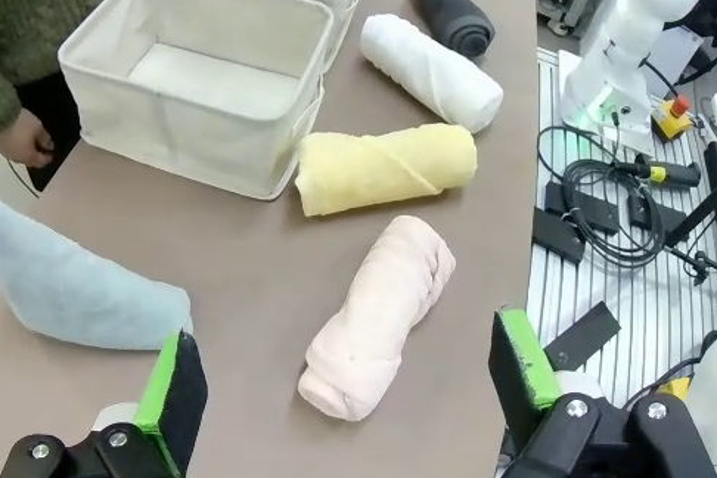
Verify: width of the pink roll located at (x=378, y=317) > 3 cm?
yes
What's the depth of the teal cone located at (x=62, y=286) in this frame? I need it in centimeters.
~43.2 cm
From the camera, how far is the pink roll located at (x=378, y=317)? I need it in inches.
~18.8 in
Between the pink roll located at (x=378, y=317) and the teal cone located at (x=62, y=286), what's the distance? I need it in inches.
~11.3 in
